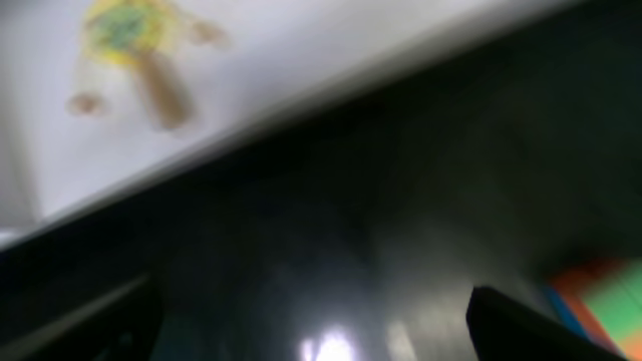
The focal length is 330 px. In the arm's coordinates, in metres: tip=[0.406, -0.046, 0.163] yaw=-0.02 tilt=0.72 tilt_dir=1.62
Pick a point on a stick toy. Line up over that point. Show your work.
Stick toy: pixel (135, 45)
Going straight down, the gripper lands at: (347, 247)
Gap right in the picture ≈ -0.115 m
Gap up in the picture ≈ 0.117 m
Picture right, in the arm's axes = (cos(yaw), sin(yaw)) = (cos(-0.02), sin(-0.02)) = (1.000, -0.020)
Picture up, in the arm's axes = (-sin(yaw), cos(yaw)) = (0.020, 1.000)
Move = gap right × picture right + gap up × picture up = -0.115 × (1.000, -0.020) + 0.117 × (0.020, 1.000) = (-0.113, 0.119) m
Goal = tip + move = (0.406, -0.046) + (-0.113, 0.119) = (0.293, 0.073) m
Distance to move = √((-0.113)² + 0.119²) = 0.164 m
Lined up to begin with (within 0.02 m)? 0.164 ≥ 0.02, so no
